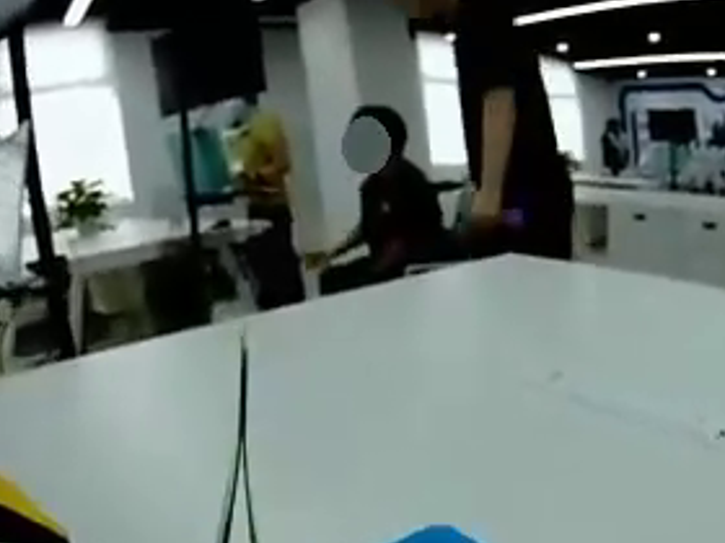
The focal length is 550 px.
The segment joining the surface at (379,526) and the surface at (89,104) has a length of 423 centimetres.
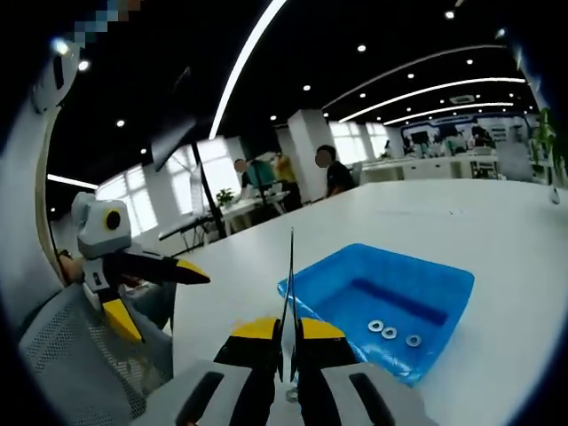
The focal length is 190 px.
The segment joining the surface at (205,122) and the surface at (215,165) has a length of 105 centimetres.
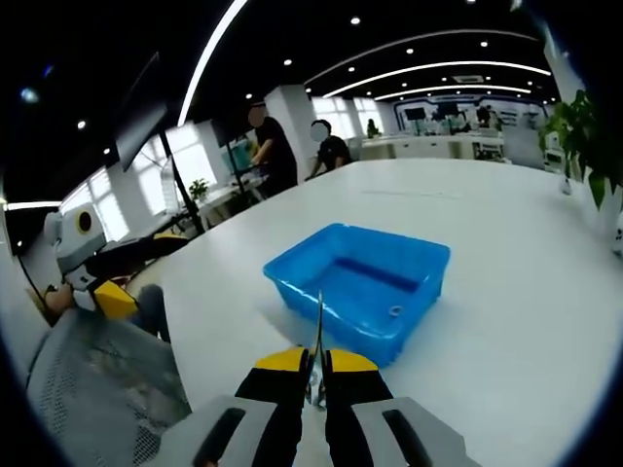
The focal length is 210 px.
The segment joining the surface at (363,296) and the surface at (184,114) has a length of 414 centimetres.
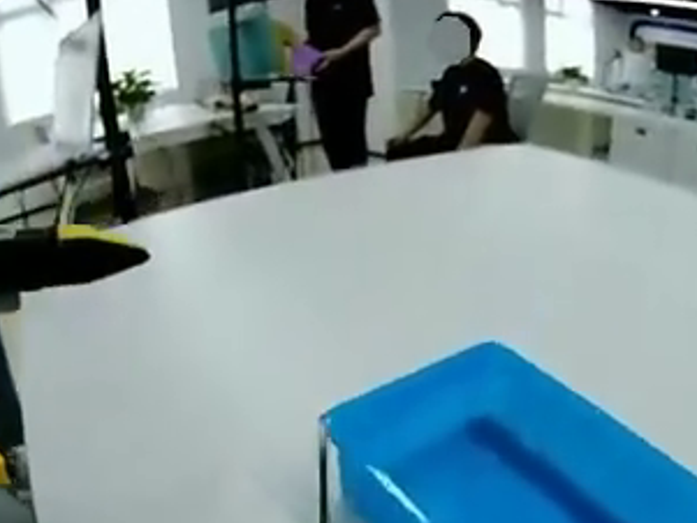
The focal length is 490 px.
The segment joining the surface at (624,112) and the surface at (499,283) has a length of 248 centimetres.
